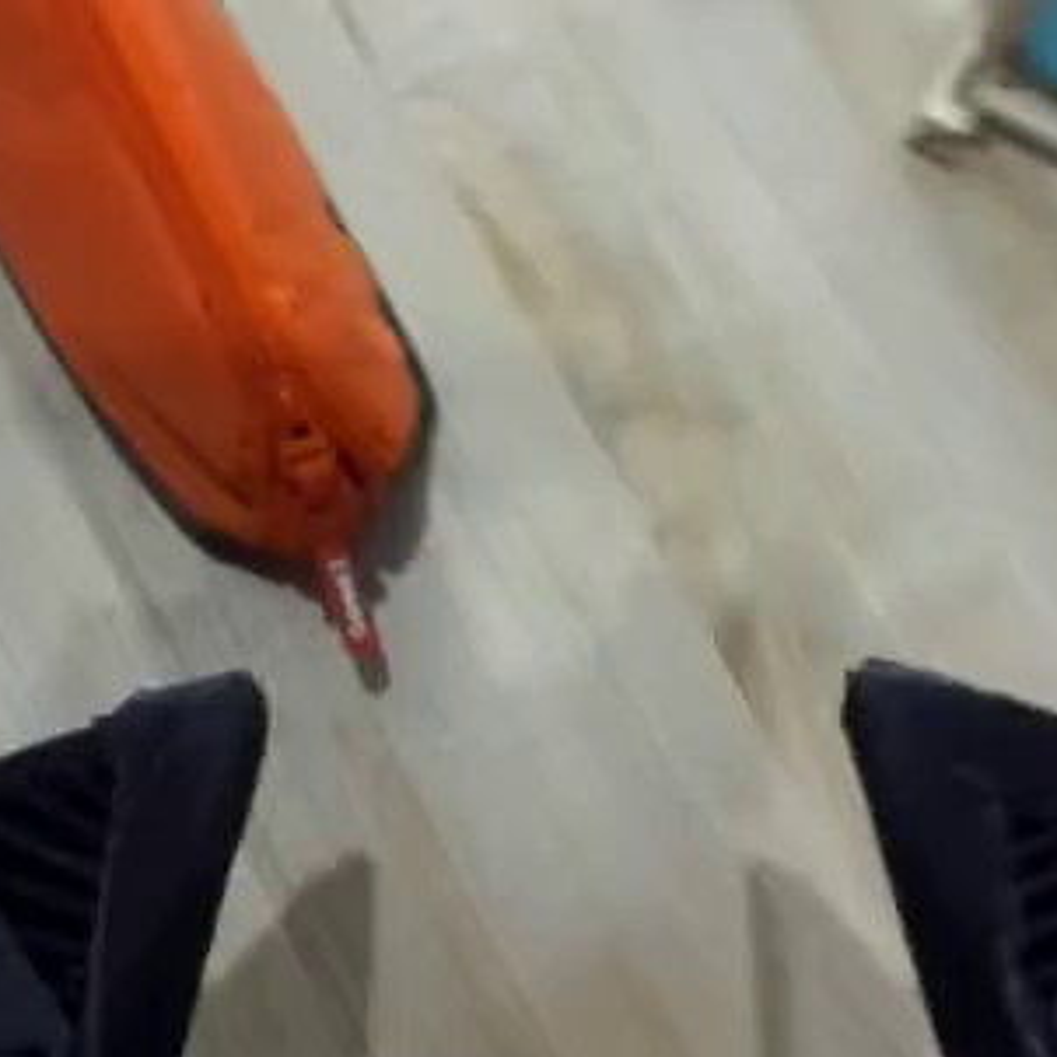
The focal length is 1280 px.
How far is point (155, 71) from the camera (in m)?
0.276
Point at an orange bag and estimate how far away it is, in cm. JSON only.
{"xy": [138, 180], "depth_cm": 28.3}
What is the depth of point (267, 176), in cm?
28.8
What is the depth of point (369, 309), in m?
0.305
